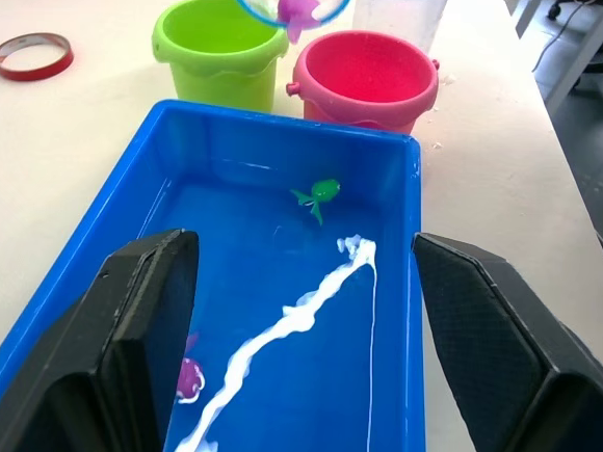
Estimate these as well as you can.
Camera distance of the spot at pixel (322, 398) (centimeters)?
22.7 centimeters or so.
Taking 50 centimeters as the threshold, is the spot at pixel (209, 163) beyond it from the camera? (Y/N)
N
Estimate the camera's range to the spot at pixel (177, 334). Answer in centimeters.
7.5 centimeters or so.
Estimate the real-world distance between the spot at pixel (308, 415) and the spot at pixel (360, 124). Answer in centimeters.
Close to 18.7 centimeters.
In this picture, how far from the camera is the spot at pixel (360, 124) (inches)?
The spot at pixel (360, 124) sits about 11.2 inches away.
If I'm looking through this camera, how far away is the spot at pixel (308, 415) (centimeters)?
Estimated at 22.2 centimeters.
